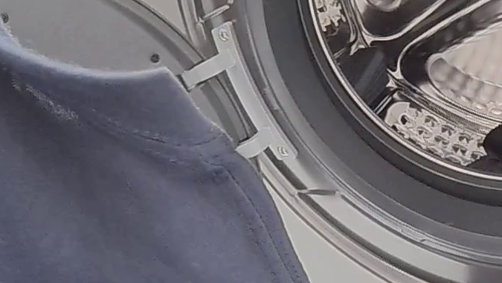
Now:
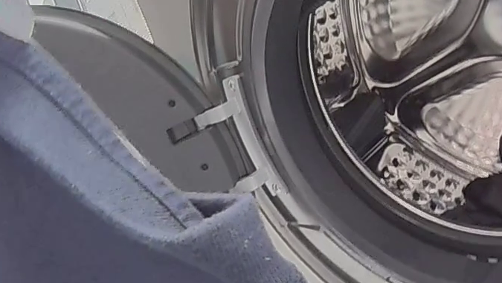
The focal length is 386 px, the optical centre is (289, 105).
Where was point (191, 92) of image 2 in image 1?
[176, 45]
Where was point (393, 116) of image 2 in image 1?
[395, 72]
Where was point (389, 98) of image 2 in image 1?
[389, 53]
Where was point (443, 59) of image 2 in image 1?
[447, 3]
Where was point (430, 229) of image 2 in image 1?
[462, 182]
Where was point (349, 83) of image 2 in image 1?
[346, 39]
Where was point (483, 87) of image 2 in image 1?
[490, 32]
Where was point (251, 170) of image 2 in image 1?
[251, 132]
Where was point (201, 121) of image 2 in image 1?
[191, 77]
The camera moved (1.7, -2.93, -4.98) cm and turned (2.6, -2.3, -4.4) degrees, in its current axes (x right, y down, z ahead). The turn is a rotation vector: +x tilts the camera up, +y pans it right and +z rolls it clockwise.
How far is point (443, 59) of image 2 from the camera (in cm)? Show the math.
In image 1: (447, 3)
Lens distortion: too large to triangulate
Depth by eye ~ 51.4 cm
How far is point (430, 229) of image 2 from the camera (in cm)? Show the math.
In image 1: (462, 182)
Lens distortion: too large to triangulate
Depth by eye ~ 34.9 cm
